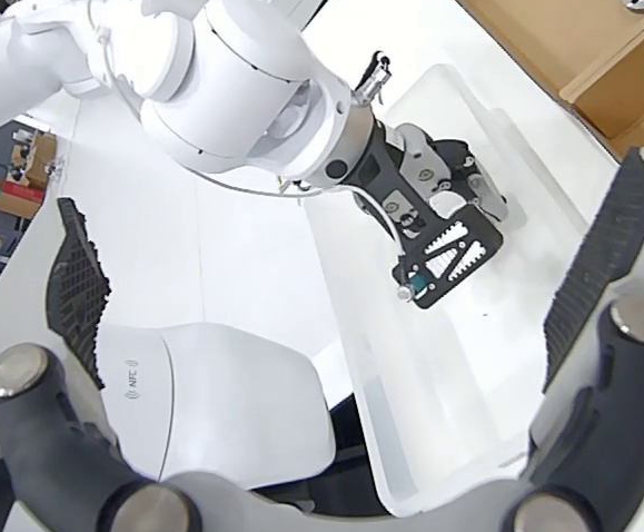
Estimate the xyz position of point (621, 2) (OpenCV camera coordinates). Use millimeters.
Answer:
(258, -226, 416)

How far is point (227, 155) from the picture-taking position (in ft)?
1.102

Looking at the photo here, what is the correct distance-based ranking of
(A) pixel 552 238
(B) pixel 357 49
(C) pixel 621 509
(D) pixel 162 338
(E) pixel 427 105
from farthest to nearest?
(B) pixel 357 49
(D) pixel 162 338
(E) pixel 427 105
(A) pixel 552 238
(C) pixel 621 509

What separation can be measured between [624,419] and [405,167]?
0.328m

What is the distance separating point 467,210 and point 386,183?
5.6 centimetres

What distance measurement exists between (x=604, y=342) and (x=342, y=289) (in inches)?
16.04

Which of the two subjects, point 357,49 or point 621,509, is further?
point 357,49

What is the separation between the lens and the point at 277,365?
0.618 metres

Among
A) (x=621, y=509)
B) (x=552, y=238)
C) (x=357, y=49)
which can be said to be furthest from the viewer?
(x=357, y=49)

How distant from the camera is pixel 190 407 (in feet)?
1.728

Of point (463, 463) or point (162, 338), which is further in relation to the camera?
point (162, 338)

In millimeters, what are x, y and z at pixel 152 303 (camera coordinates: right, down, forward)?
(-911, 188, 2893)

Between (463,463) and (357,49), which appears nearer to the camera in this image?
(463,463)

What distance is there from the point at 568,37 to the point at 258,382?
0.458 meters

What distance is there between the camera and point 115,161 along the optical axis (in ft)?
13.556

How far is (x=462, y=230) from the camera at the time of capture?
1.051 feet

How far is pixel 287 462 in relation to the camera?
567mm

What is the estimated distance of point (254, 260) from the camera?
7.273 ft

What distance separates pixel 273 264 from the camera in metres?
2.102

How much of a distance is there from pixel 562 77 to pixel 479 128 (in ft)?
0.304

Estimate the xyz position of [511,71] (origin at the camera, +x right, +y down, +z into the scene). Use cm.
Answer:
(18.0, -18.9, 49.5)

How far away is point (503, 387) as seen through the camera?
429 millimetres

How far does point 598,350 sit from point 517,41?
1.649ft
